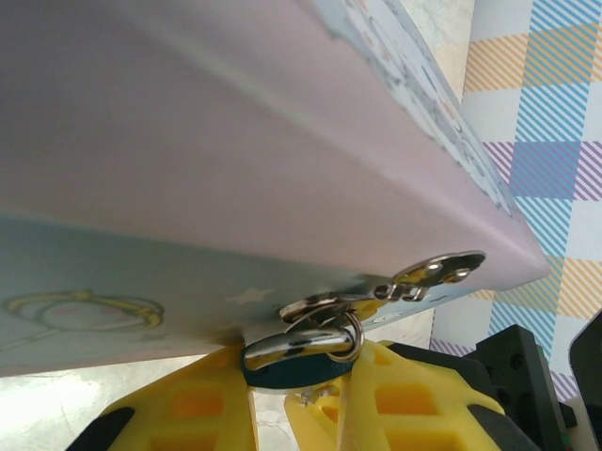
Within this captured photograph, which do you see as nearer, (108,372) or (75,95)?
(75,95)

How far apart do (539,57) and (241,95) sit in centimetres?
72.1

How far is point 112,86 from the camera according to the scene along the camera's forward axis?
30 mm

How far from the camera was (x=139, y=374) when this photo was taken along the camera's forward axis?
0.17m

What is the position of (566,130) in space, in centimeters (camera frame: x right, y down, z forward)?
(41.5, -14.8, 55.9)

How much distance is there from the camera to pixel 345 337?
7.3 cm

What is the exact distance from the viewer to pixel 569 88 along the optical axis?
1.833 ft

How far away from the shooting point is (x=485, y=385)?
135 millimetres

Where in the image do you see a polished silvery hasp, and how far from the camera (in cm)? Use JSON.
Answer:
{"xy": [428, 274], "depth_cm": 7.5}

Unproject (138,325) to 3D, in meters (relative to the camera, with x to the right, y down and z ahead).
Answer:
(-0.027, 0.017, 0.064)

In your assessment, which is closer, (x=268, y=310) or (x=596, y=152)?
(x=268, y=310)

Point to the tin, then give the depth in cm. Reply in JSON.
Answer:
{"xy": [235, 141], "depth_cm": 3.6}

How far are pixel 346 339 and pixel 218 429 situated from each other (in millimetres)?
28

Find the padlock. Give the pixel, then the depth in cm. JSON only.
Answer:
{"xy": [293, 373], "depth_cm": 7.3}

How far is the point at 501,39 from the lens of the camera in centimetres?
61.2

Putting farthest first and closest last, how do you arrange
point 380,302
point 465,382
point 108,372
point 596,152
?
point 596,152 → point 108,372 → point 465,382 → point 380,302

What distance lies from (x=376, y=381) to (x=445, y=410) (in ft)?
0.04

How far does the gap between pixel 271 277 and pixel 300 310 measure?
0.01 meters

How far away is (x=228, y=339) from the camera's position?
0.277ft

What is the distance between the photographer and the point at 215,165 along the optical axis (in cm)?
3.8
